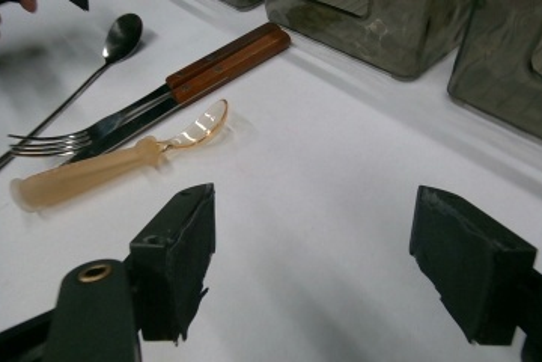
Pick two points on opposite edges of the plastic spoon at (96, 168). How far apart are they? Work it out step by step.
Real size: about 12.3 cm
Opposite edges: (14, 200), (224, 119)
Size in the image = sqrt((224 - 14)^2 + (200 - 119)^2) = 225 px
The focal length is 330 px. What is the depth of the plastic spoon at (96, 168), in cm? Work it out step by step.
Depth = focal length * real size / size in the image = 330 * 12.3 / 225 = 18.0 cm
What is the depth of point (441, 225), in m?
0.084
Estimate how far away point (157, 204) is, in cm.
17.7
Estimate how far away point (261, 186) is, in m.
0.172
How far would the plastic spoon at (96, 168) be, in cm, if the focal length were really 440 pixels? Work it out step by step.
Depth = focal length * real size / size in the image = 440 * 12.3 / 225 = 24.1 cm
